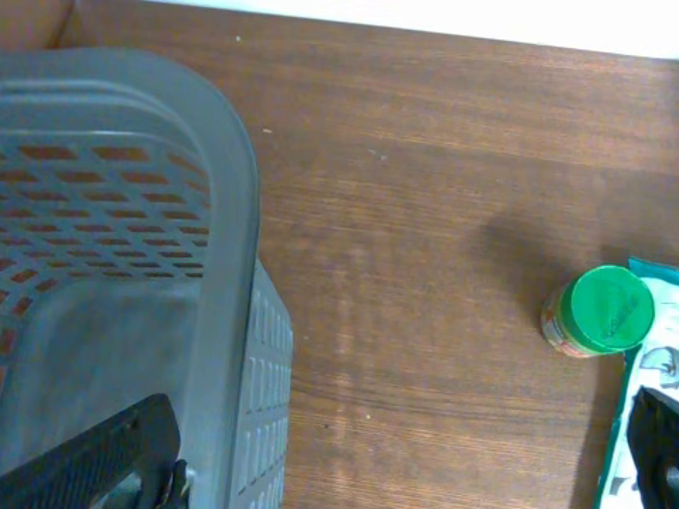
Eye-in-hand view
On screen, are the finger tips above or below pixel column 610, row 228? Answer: below
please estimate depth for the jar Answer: 35.4 cm
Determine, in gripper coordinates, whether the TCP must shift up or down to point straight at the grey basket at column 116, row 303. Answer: down
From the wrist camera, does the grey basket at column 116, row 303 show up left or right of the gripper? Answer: left
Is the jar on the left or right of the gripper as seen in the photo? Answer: right
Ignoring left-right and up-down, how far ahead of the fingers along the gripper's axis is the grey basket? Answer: 28.2 cm
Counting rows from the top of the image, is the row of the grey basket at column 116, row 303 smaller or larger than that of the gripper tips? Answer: smaller
